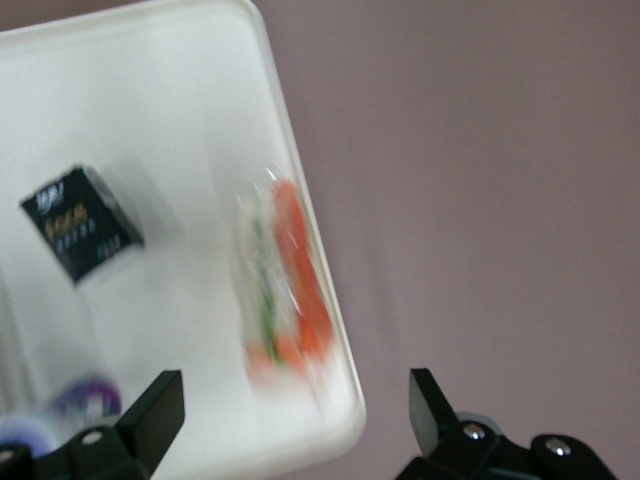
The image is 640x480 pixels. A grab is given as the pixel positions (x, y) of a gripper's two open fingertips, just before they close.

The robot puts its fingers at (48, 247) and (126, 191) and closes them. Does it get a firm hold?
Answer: Yes

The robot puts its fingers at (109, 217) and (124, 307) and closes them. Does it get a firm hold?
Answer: No

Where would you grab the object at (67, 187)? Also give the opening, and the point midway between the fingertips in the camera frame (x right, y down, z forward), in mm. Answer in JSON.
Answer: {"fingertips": [[58, 278], [132, 187]], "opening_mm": 90, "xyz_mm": [-178, -6, 298]}

